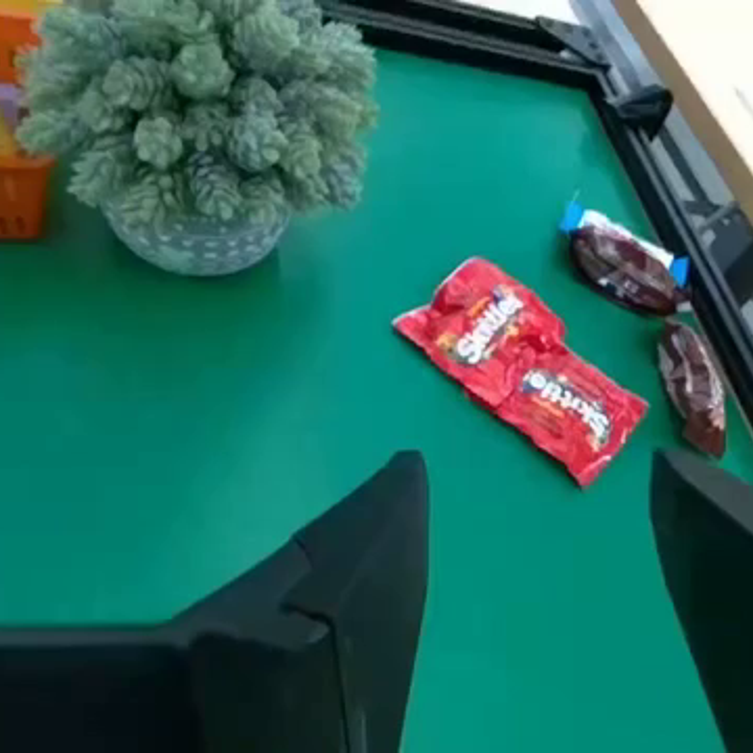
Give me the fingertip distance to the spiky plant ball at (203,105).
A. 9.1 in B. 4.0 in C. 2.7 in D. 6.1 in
A

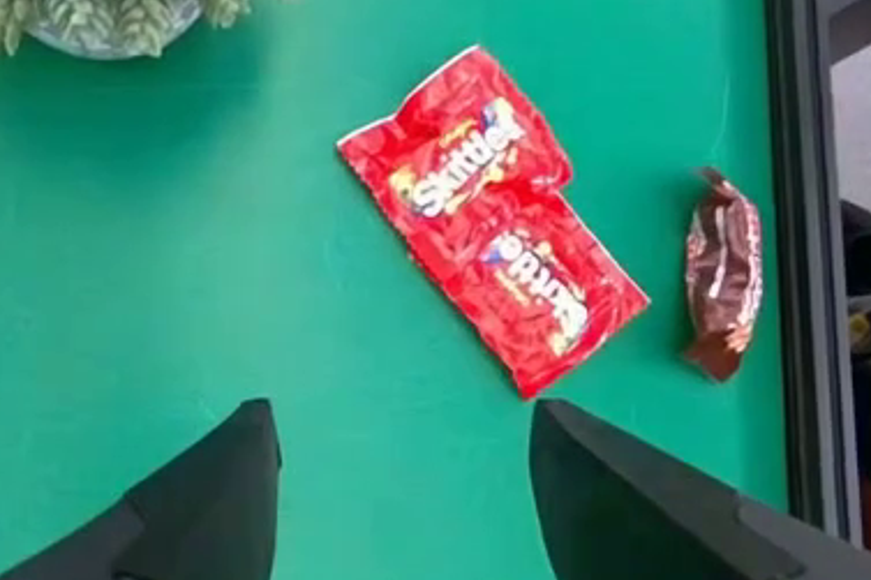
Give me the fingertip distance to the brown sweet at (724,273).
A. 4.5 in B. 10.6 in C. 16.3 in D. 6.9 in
B

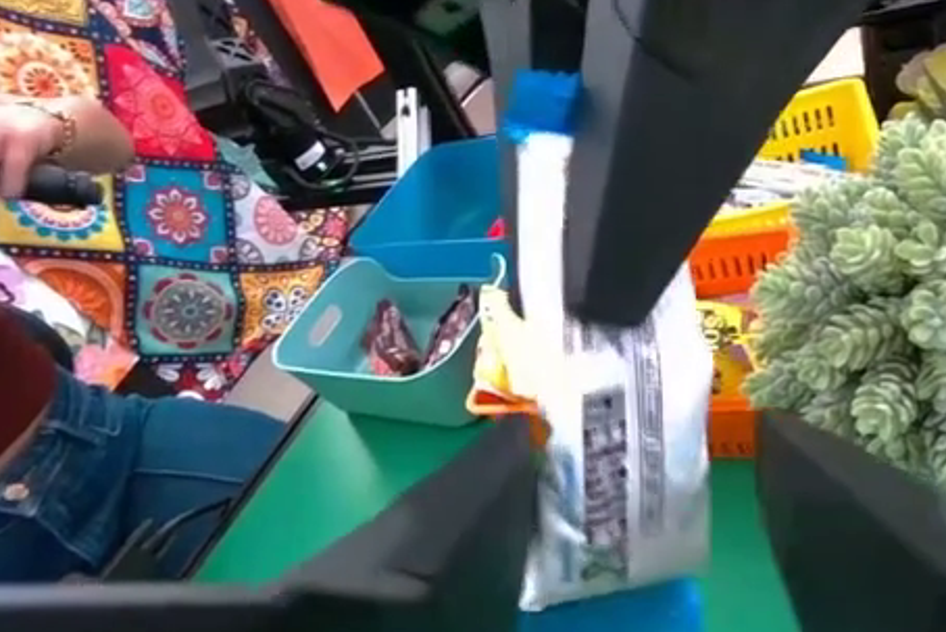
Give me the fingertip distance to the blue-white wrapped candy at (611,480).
0.4 in

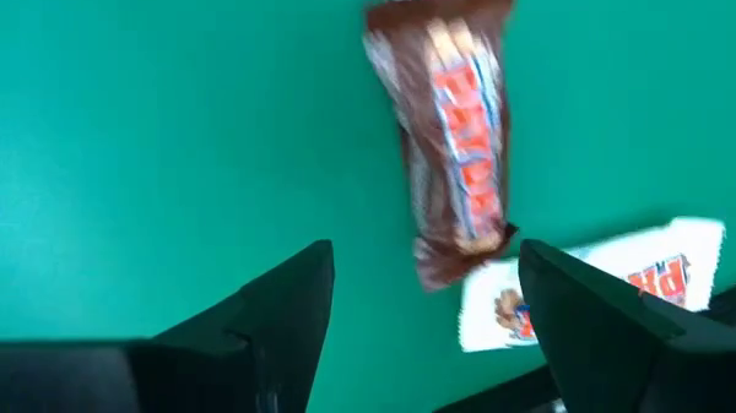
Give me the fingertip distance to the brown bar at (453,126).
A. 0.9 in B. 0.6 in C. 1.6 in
C

